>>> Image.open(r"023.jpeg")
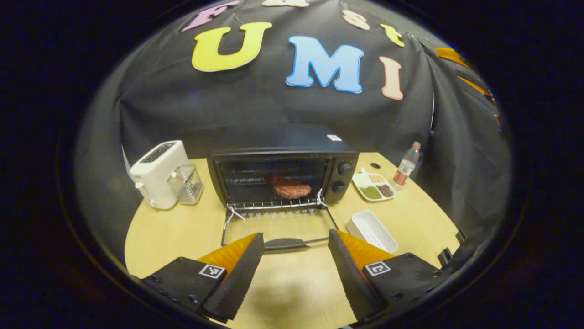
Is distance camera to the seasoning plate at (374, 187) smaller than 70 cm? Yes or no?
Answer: Yes
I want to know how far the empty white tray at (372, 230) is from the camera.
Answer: ~31.9 cm
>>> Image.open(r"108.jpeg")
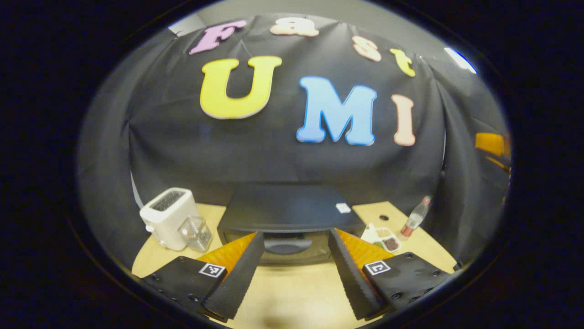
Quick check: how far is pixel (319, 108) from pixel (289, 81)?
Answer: ~18.8 cm
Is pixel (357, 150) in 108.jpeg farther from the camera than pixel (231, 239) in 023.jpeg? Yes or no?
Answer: Yes
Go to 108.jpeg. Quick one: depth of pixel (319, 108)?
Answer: ~56.2 cm
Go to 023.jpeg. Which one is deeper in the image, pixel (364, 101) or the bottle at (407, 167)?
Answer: Pixel (364, 101)
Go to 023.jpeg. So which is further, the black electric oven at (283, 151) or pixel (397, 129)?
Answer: Pixel (397, 129)
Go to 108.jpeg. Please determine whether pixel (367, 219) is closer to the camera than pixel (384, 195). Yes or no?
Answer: Yes
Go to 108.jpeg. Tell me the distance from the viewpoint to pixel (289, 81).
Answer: ~50.9 cm
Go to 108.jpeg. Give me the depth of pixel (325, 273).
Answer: ~28.8 cm
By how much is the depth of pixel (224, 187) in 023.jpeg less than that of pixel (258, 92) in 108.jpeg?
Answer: 17.6 cm
